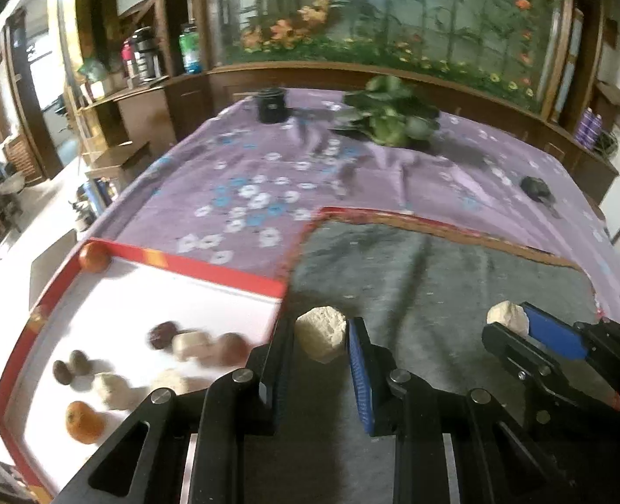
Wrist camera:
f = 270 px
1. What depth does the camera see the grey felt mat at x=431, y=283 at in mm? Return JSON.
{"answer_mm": 228}
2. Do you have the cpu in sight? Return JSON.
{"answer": false}
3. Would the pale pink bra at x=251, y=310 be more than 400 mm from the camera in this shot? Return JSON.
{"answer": null}
